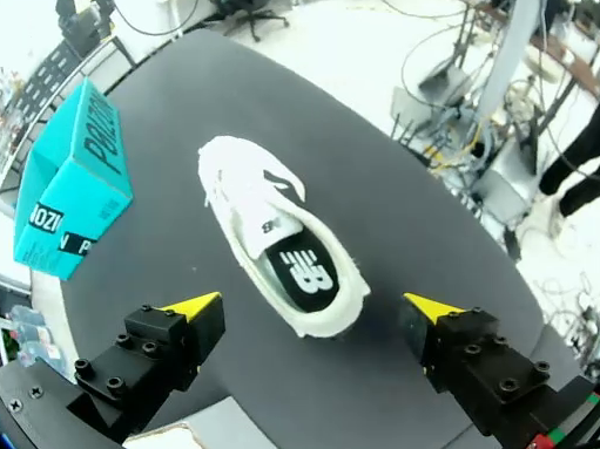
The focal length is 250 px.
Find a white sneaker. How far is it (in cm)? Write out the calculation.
Position in the image: (302, 269)
Endpoints: (239, 260), (312, 213)
Size in pixels = √((312 − 239)² + (260 − 213)²) = 87 px
True size ≈ 7.9 cm
Depth = focal length × true size ÷ size in pixels = 250 × 7.9 ÷ 87 = 22.7 cm
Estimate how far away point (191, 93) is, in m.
0.46
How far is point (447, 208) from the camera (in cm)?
29.2
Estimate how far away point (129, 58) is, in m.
1.80
